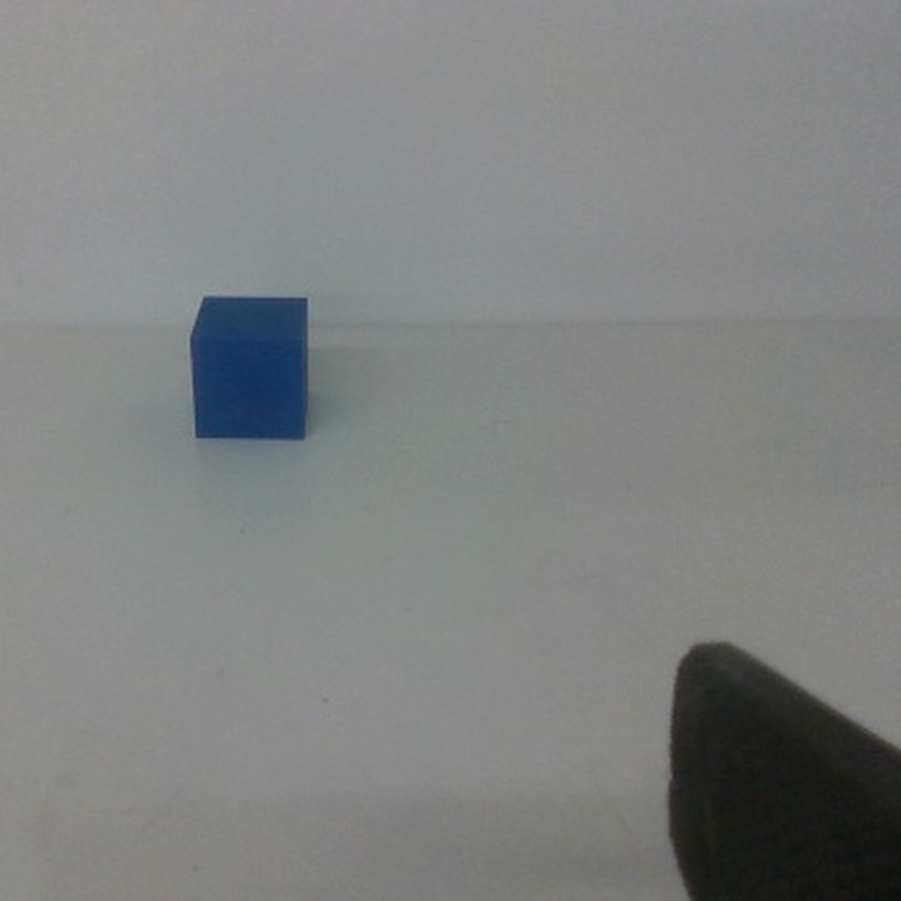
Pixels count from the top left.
How far away does the blue cube at (246, 341) sit from the point where this was shot? 51 cm
check: width of the blue cube at (246, 341) < 10 cm? Reply YES or NO. YES
